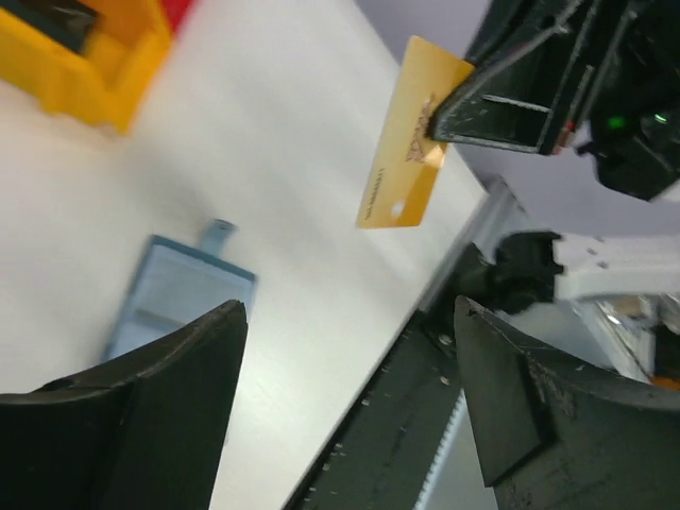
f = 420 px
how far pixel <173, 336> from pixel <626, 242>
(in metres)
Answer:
Approx. 0.497 metres
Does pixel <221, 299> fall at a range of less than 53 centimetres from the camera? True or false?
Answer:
True
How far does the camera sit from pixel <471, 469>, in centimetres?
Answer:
Approx. 50.5 centimetres
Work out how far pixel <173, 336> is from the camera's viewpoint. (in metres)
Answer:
Approx. 0.106 metres
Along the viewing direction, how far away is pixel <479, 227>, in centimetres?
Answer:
Approx. 68.9 centimetres
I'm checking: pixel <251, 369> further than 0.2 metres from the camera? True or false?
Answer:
True
